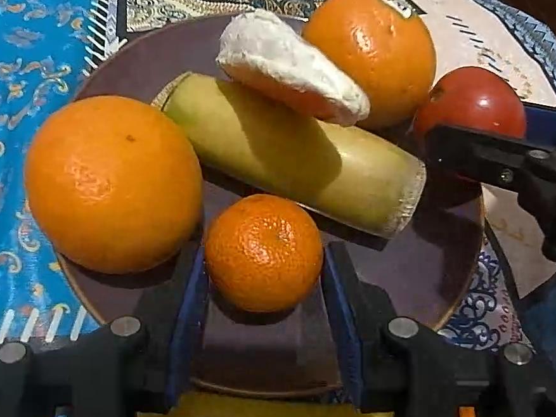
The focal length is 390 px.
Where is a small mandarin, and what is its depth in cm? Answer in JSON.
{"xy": [264, 253], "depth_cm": 10.5}
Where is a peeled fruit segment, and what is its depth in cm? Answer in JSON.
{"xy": [288, 72], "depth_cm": 10.9}
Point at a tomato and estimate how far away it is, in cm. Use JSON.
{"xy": [468, 103], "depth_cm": 14.0}
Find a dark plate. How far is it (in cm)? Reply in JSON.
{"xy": [430, 272], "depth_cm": 14.8}
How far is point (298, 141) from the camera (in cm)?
14.4
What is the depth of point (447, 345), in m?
0.068
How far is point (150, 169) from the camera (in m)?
0.116
